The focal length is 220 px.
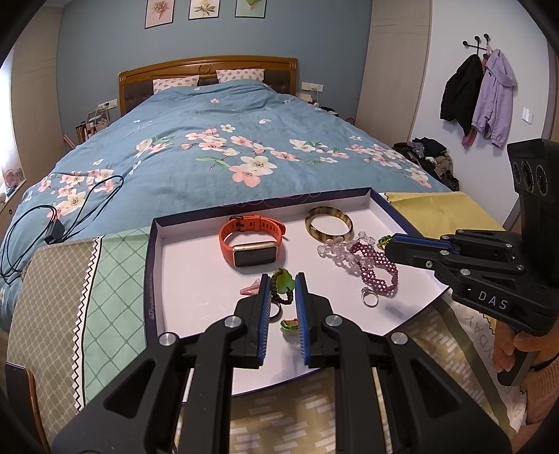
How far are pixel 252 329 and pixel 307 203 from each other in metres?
0.210

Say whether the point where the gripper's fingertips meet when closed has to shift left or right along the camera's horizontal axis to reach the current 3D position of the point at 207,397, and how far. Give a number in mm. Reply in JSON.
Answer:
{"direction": "left", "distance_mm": 20}

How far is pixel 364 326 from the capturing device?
0.543 ft

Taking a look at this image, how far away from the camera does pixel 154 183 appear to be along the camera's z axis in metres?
0.398

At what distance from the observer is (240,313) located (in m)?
0.088

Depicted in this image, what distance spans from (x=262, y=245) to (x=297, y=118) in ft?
3.662

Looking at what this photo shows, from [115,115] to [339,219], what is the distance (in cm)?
241.2

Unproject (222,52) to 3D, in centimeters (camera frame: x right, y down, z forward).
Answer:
(-56.3, -164.5, 150.5)

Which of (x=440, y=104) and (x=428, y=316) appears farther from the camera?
(x=440, y=104)

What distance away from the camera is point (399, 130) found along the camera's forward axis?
1.734 metres

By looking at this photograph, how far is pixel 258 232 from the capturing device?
0.243 metres

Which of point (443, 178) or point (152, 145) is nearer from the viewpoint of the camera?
point (152, 145)

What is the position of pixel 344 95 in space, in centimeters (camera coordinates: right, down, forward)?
(73.8, -151.9, 212.1)

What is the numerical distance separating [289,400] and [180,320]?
0.358ft

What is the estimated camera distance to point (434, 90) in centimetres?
118.9

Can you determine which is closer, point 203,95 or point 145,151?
point 145,151

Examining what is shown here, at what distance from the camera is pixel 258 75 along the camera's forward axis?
5.180ft

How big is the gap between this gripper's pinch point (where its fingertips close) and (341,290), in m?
0.092

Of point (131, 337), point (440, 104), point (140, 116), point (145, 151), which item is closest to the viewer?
point (131, 337)

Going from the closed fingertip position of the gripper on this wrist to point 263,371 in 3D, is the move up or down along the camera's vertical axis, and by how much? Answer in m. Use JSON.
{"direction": "down", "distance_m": 0.073}

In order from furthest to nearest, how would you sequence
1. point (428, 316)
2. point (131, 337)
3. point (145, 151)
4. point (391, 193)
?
1. point (145, 151)
2. point (391, 193)
3. point (428, 316)
4. point (131, 337)

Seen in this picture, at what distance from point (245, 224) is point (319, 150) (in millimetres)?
605

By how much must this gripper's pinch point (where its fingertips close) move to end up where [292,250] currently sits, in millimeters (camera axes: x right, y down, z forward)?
(12, -8, 99)

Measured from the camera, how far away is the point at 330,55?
1754 mm

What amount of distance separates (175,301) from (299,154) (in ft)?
1.956

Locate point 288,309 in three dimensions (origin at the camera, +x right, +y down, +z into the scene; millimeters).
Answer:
(6, 73, 176)

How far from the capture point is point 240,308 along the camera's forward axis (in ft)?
0.303
